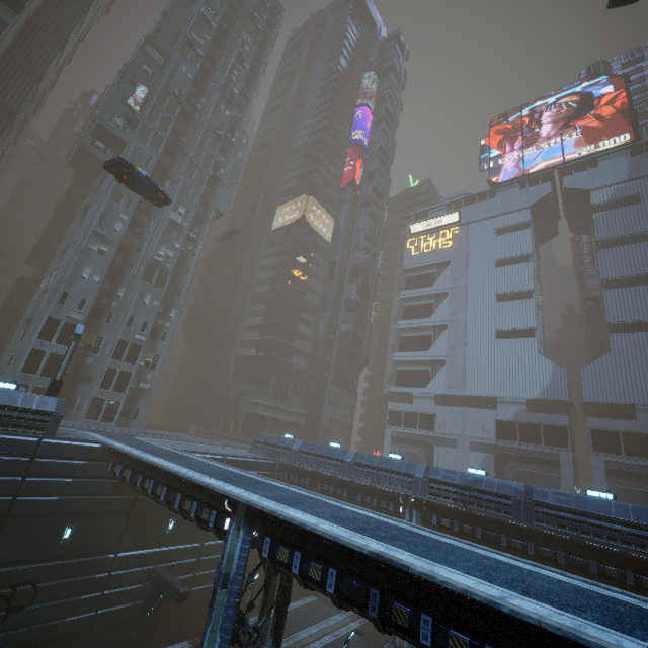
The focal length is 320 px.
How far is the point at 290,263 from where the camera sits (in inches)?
2213

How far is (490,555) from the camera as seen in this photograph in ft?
31.9

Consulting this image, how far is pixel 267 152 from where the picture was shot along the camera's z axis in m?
72.2

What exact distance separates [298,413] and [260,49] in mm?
61645

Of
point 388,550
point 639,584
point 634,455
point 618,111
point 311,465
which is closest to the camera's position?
point 388,550

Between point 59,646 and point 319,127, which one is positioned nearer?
point 59,646

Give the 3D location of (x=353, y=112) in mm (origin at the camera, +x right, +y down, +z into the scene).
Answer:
(6903, -48786, 74875)

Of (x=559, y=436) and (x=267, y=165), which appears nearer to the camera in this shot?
(x=559, y=436)

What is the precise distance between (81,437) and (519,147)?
71.7m

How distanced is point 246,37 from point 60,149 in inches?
2192

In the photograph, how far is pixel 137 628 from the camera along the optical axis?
19953 mm

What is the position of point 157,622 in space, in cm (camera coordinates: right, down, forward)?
(-1093, 1957, 2127)

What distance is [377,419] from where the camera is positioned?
69.6 metres

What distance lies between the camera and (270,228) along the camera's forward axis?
64.2 m

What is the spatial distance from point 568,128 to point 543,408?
147ft

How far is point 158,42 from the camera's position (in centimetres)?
4422

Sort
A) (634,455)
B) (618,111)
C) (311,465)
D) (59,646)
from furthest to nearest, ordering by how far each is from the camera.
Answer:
(618,111)
(634,455)
(311,465)
(59,646)

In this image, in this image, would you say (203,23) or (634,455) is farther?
(203,23)

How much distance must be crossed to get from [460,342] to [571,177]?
29959 mm

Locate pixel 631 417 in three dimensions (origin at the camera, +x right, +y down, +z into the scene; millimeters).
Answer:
(35804, 10912, 37750)

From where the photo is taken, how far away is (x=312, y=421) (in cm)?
5244

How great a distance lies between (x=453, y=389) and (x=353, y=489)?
2856cm

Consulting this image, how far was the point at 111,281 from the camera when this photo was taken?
34562mm
